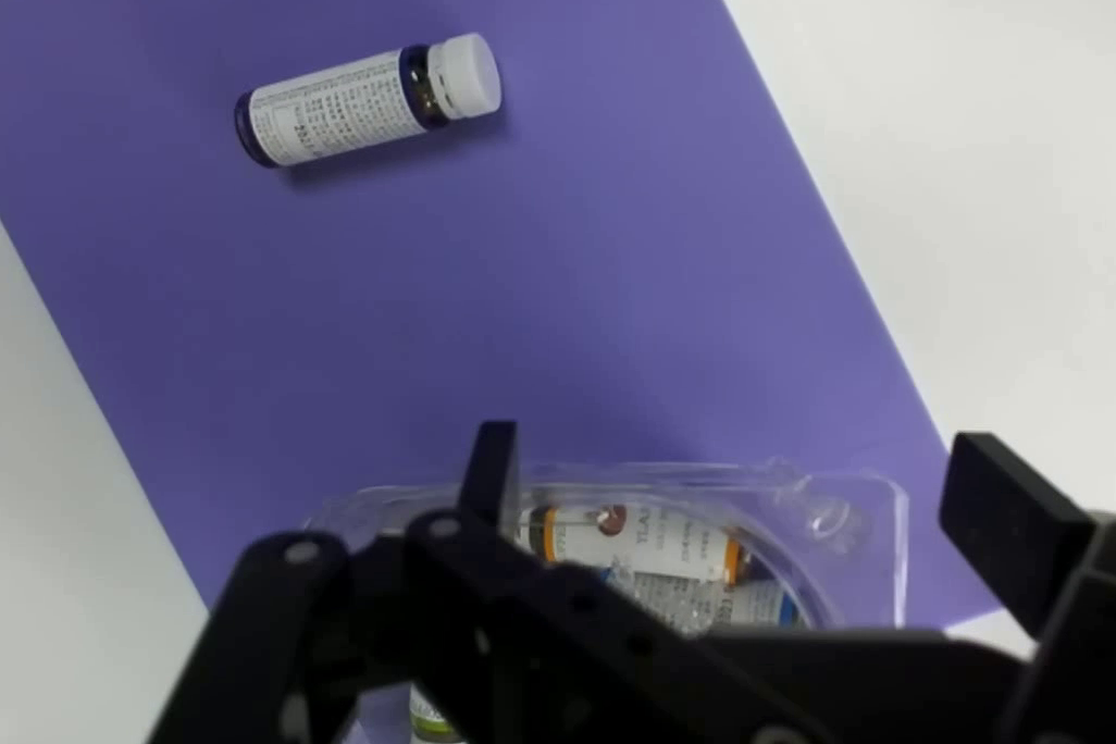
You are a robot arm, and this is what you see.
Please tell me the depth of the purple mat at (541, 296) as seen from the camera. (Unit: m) 0.253
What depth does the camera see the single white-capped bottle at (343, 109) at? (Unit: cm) 23.3
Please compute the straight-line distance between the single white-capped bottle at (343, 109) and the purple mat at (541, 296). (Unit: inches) 3.2
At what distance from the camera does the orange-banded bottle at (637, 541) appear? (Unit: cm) 23.1
